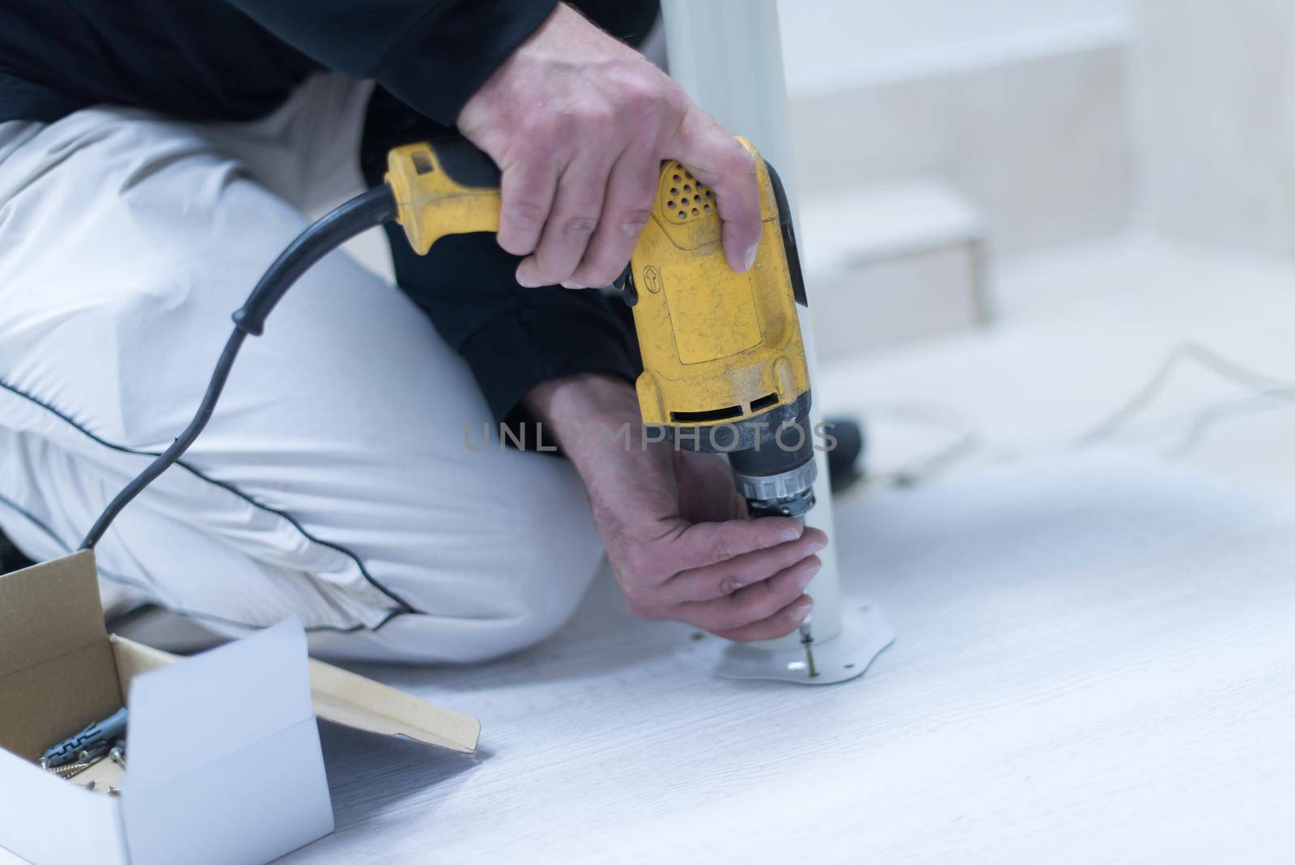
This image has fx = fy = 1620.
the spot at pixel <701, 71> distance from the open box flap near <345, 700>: 40 cm
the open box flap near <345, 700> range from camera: 90 cm
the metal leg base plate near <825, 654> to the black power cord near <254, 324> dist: 37 cm
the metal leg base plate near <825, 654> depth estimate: 94 cm
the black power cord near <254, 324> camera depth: 84 cm
